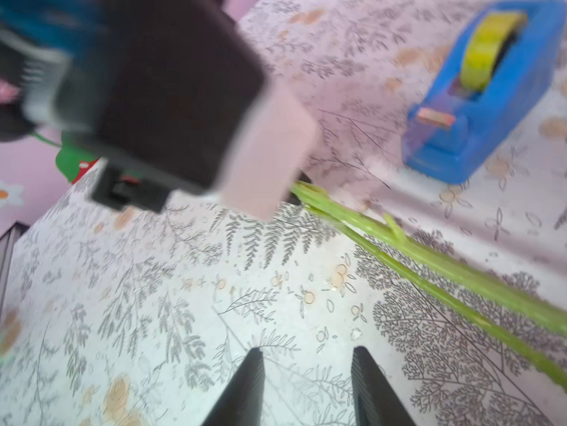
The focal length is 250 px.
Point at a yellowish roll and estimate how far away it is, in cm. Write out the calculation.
Location: (500, 24)
Opposite edges: (471, 36), (501, 55)
Size in the image = √((501 − 471)² + (55 − 36)²) = 36 px
Real size ≈ 2.1 cm
Depth = focal length × real size ÷ size in the image = 250 × 2.1 ÷ 36 = 14.6 cm
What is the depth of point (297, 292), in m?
0.195
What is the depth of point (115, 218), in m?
0.368
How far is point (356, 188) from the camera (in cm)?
21.8
